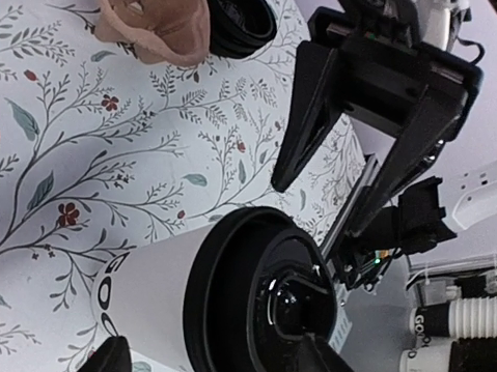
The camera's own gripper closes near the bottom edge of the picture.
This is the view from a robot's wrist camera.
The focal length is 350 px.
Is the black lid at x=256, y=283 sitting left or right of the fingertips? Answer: I'd say right.
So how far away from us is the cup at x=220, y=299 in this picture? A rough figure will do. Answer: Roughly 12 centimeters from the viewpoint.
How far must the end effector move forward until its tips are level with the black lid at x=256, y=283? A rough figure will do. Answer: 3 centimeters in the pointing direction.
